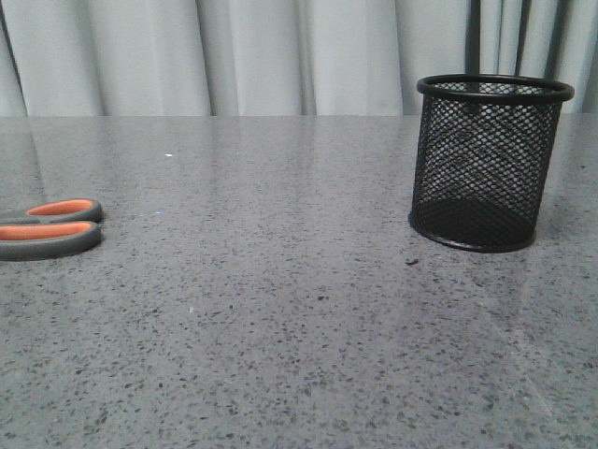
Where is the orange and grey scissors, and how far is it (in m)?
(60, 228), 0.302 m
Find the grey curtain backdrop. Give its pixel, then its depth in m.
(81, 57), 0.643 m
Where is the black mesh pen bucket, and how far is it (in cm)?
(486, 141), 26.2 cm
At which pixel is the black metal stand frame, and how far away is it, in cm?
(559, 36), 70.7 cm
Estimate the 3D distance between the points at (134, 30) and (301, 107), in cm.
26.8
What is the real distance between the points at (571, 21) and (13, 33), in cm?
78.3
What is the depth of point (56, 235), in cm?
30.1
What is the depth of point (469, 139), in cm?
26.6
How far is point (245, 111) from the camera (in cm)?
67.5
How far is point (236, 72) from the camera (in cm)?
66.3
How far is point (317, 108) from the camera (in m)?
0.72
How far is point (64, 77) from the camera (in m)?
0.65
